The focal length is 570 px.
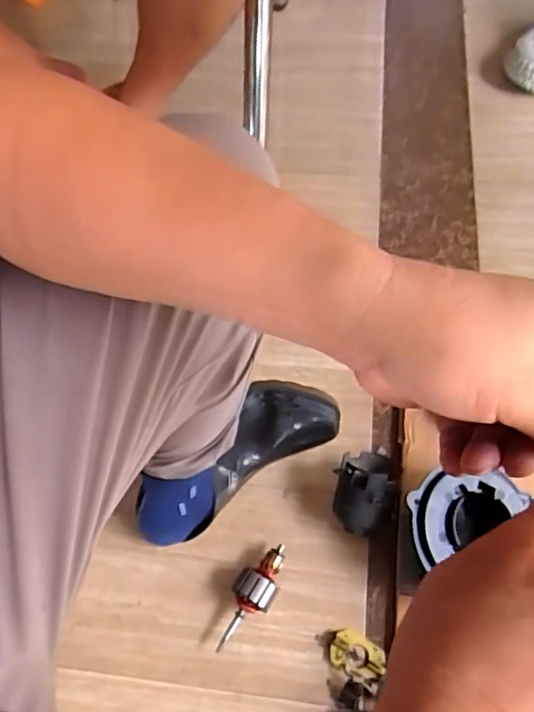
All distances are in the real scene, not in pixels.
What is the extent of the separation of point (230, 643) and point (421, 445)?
0.340 meters

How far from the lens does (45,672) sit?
0.320 metres

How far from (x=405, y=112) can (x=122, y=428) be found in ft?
3.340

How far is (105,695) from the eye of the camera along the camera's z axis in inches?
23.85

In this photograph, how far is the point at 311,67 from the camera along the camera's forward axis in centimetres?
121.7

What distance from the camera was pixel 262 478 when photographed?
73.4 centimetres

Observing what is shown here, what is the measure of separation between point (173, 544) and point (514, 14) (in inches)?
52.36

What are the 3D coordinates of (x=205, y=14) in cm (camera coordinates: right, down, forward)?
(-7.8, -40.8, 74.2)

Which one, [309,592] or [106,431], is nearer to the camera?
[106,431]

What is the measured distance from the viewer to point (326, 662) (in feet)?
2.005

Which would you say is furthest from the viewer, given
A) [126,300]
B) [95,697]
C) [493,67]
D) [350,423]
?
[493,67]

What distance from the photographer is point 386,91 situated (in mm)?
1176

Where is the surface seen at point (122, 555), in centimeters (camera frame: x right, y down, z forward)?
(-18.2, 25.4, 68.4)

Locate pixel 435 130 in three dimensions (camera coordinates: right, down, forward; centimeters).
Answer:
(30.7, -40.5, 112.5)

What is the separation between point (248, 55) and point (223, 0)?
0.575 feet

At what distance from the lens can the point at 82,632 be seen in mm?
640

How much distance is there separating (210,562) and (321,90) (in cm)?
95.6

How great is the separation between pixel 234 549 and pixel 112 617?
16.6cm

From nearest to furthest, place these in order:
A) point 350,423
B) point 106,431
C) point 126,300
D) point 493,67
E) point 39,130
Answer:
point 39,130 → point 126,300 → point 106,431 → point 350,423 → point 493,67

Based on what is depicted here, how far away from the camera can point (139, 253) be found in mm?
263

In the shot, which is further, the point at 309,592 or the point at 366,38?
the point at 366,38

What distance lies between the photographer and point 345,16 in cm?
130.0

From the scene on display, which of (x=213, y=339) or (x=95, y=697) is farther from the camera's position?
(x=95, y=697)
